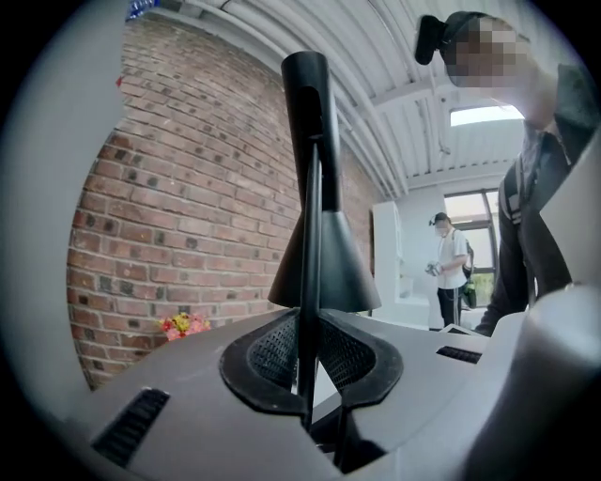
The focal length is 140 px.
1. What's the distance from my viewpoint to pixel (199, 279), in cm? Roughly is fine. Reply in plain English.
Approximately 41 cm.
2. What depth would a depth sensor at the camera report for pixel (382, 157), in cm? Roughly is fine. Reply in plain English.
149 cm from the camera.
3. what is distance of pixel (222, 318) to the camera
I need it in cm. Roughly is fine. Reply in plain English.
45 cm.
